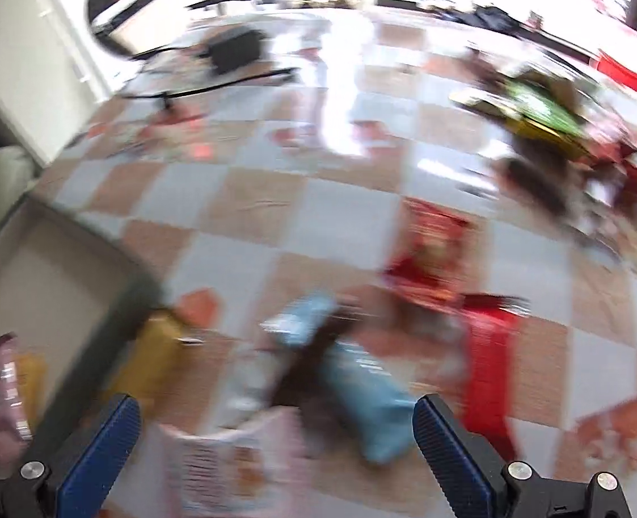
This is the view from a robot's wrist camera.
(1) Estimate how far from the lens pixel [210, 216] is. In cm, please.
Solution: Looking through the camera, pixel [210, 216] is about 24.2 cm away.
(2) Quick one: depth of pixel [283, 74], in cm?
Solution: Measured from the camera, pixel [283, 74] is 33.7 cm away.
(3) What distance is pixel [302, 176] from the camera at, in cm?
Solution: Relative to the camera, pixel [302, 176] sits at a depth of 25.3 cm.
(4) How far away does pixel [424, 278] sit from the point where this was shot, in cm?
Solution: Relative to the camera, pixel [424, 278] sits at a depth of 18.9 cm.
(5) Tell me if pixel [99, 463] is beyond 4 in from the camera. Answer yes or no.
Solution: No.
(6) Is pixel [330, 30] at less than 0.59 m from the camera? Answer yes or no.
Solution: Yes.
